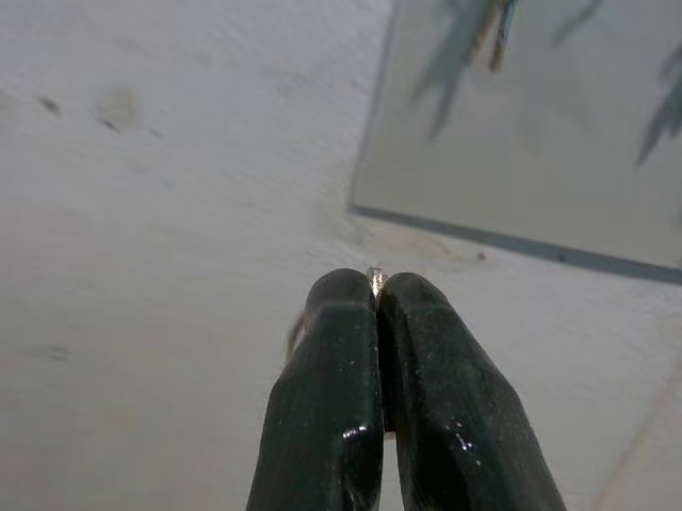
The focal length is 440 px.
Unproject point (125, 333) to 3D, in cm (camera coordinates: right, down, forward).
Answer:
(-14.6, 5.3, 28.6)

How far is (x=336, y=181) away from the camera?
0.814 feet

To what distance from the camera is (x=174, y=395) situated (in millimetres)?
306

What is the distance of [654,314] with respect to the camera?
0.946ft

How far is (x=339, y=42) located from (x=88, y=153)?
0.152m

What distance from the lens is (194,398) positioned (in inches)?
12.07

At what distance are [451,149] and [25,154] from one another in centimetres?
23.9

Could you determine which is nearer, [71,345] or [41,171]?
[41,171]

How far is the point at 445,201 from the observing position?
25.2 centimetres

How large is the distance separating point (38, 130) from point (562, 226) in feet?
1.001

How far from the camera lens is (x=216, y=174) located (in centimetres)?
24.7

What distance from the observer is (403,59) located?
0.222 m

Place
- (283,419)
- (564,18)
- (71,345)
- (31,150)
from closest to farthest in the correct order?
(283,419)
(564,18)
(31,150)
(71,345)

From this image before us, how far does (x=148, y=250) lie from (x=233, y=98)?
0.107 m

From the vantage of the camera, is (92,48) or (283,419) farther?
(92,48)

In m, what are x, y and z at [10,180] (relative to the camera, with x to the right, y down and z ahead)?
(-0.192, -0.043, 0.247)

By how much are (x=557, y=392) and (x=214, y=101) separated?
0.985 ft

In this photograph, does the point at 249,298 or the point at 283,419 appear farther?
the point at 249,298

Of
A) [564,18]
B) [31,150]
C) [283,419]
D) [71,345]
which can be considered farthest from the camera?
[71,345]

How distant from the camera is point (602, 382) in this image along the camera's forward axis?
310 millimetres

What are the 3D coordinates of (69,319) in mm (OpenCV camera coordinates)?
(-180, 43, 282)

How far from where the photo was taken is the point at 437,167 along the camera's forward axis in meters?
0.244

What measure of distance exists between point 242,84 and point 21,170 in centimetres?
13.8
